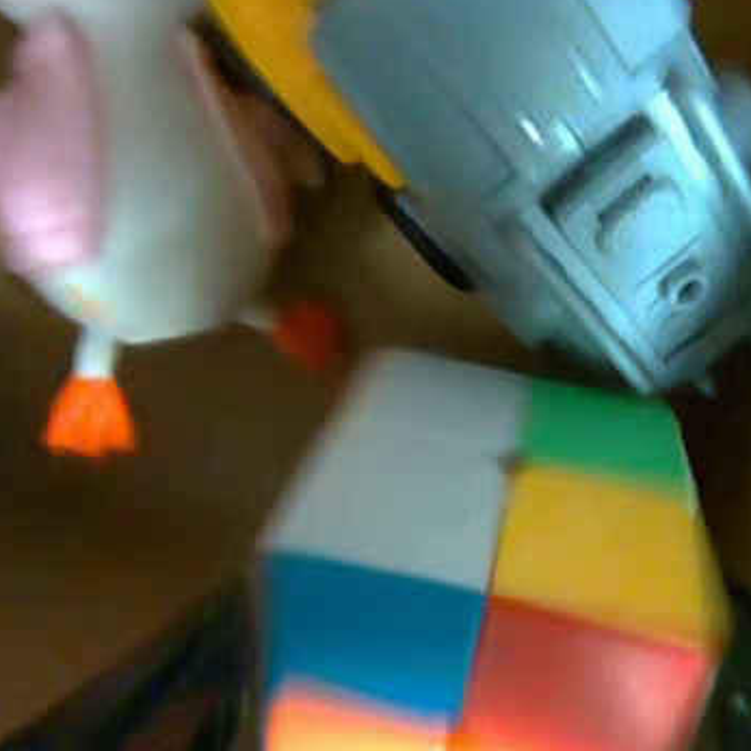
Up-down offset from the TCP line to the toy @ (113,154), per the wrist camera?
(A) down: 5.3 centimetres
(B) up: 5.3 centimetres
B

In image terms, is the toy @ (113,154) left of the end effector?
(A) No
(B) Yes
B

how far forward along the gripper's axis is the toy @ (113,154) relative to the finger tips
(A) 9.0 centimetres
(B) 5.0 centimetres
B

